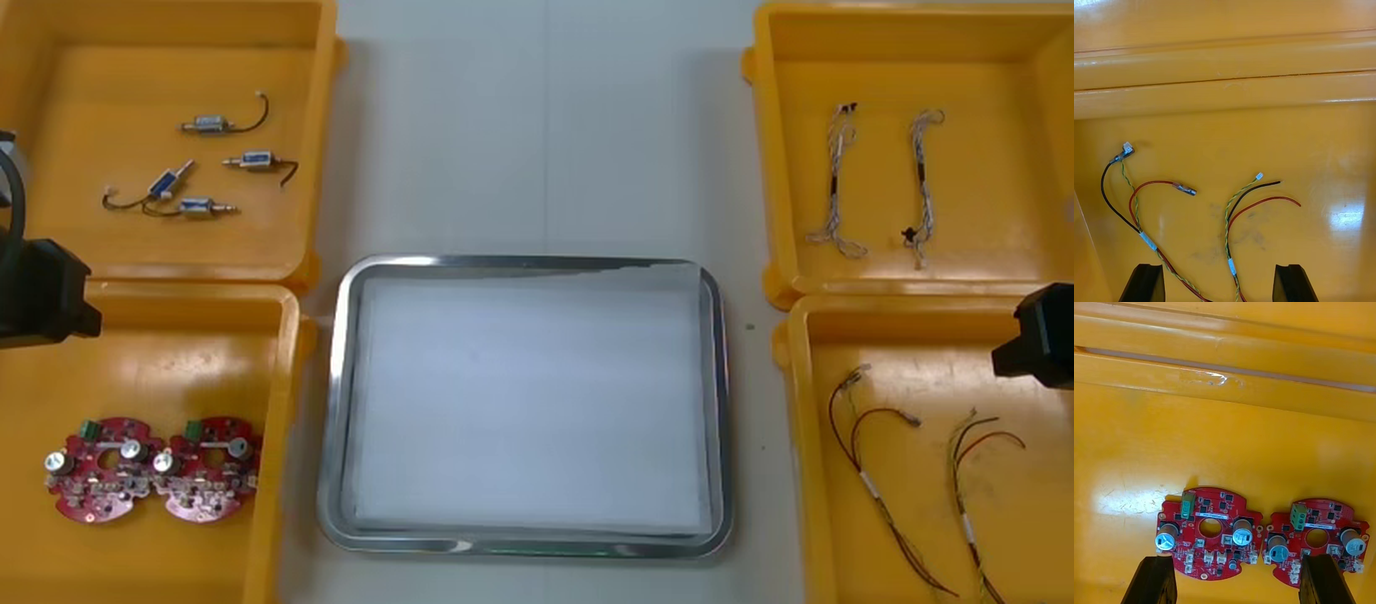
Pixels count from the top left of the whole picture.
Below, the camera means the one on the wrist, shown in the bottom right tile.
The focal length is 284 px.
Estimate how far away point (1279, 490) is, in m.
0.23
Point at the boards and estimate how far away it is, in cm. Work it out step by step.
Position in the image: (1210, 533)
Edges: (1157, 529), (1262, 539)
Apparent span = sqrt((1262 - 1157)**2 + (539 - 529)**2) = 105 px
Real span ~ 9.0 cm
Depth = focal length * real span / apparent span = 284 * 9.0 / 105 = 24.3 cm
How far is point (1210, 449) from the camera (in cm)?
22.2
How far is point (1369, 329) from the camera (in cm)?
18.6
